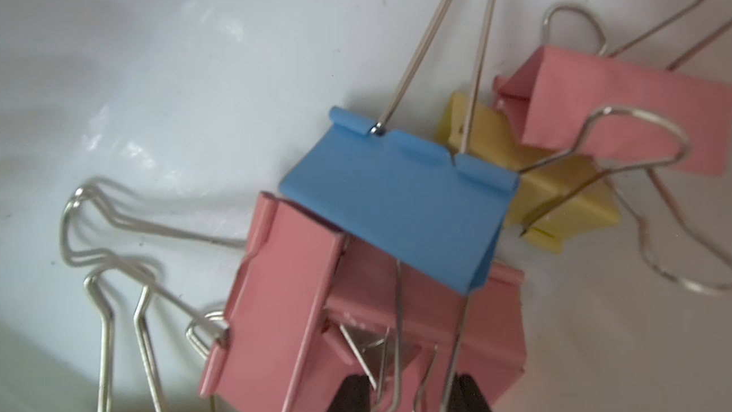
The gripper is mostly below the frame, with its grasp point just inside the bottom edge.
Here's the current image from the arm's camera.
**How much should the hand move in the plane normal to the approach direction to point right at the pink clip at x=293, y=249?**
left by 2.9 cm / up by 3.3 cm

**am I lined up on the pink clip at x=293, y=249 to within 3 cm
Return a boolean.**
false

